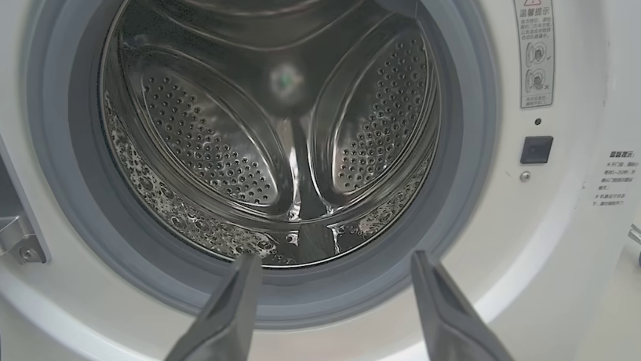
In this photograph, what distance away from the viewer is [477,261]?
32.7cm

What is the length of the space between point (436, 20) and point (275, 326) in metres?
0.287

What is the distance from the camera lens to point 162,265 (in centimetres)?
33.1

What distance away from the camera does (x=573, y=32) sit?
258 mm

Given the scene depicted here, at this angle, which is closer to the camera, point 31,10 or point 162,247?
point 31,10

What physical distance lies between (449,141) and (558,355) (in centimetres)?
26.4

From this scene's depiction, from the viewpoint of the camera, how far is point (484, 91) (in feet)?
0.895

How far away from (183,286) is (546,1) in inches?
13.74

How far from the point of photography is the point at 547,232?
0.308 metres

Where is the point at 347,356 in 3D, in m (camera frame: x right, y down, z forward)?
(0.027, 0.178, 0.368)

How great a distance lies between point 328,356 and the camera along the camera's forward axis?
0.367 metres

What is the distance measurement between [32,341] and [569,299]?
1.622 ft

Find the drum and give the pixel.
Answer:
(273, 101)

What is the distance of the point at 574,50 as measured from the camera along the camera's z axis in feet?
0.865

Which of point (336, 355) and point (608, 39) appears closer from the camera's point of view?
point (608, 39)

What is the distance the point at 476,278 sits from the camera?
329mm

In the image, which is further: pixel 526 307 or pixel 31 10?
pixel 526 307

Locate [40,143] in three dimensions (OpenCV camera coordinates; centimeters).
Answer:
(-19.8, -2.6, 27.5)
